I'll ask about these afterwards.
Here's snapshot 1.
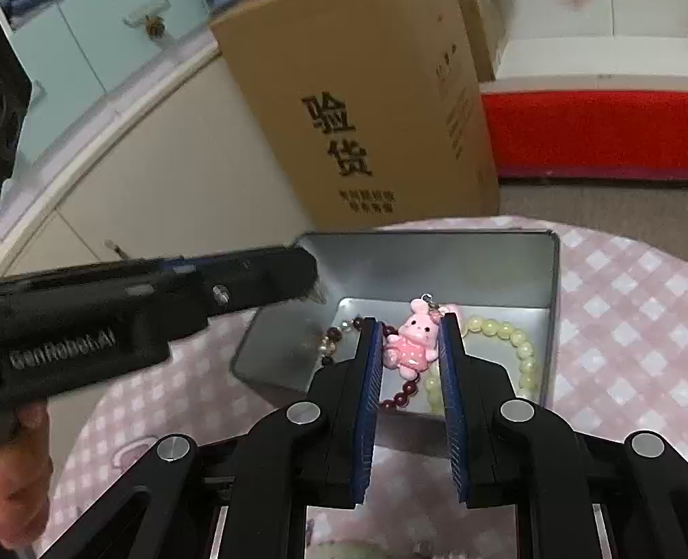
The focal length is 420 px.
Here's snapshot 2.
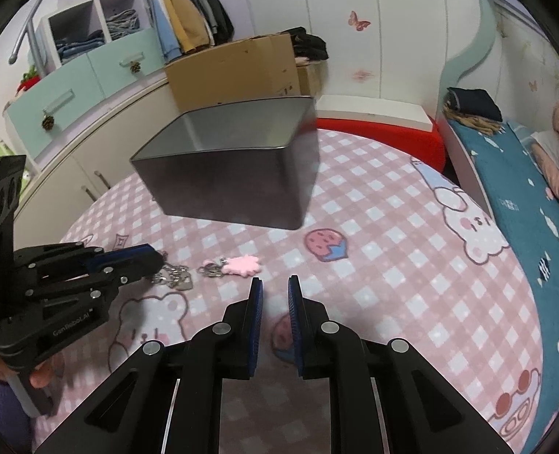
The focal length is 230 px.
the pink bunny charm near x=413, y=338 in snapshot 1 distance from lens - 129 mm.
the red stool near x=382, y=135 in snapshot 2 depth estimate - 997 mm.
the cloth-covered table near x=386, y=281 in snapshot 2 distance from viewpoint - 129 mm.
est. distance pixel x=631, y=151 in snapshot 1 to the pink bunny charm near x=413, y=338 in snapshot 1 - 1191 mm.
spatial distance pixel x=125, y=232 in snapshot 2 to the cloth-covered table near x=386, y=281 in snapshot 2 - 249 mm.
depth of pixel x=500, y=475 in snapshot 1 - 68 mm.
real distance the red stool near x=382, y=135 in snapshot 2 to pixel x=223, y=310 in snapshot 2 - 1153 mm.
